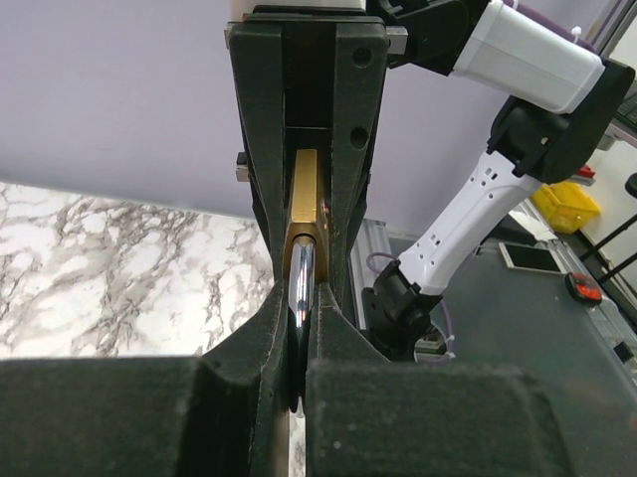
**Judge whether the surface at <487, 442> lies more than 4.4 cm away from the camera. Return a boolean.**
False

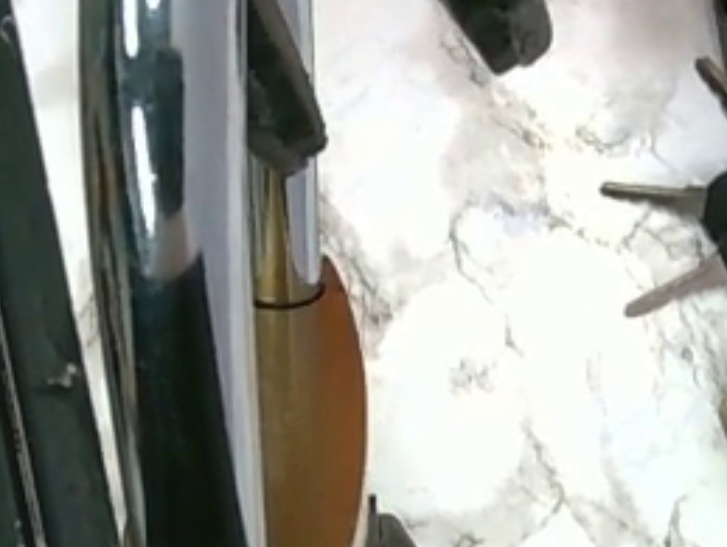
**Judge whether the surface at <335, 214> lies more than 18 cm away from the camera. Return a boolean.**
True

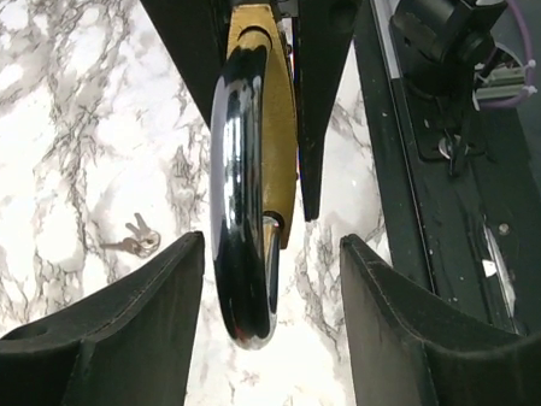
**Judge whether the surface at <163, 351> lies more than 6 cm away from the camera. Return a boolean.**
True

